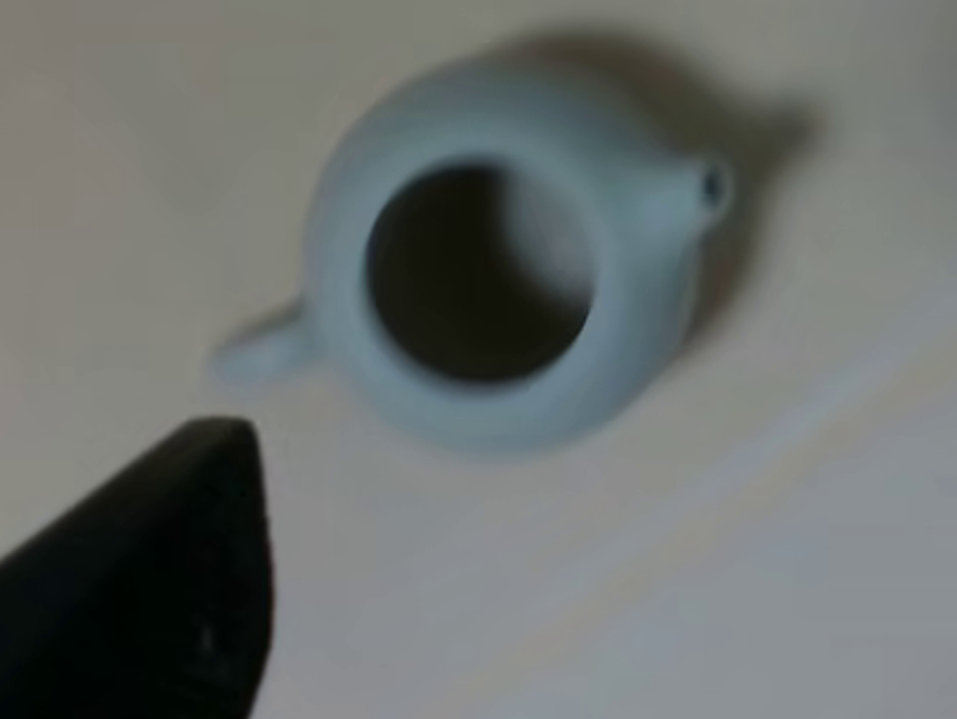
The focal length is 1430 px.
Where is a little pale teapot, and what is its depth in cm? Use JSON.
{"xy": [506, 225], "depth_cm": 34.5}
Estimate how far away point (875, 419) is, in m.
0.358
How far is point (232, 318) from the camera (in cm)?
36.3
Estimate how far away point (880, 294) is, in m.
0.355
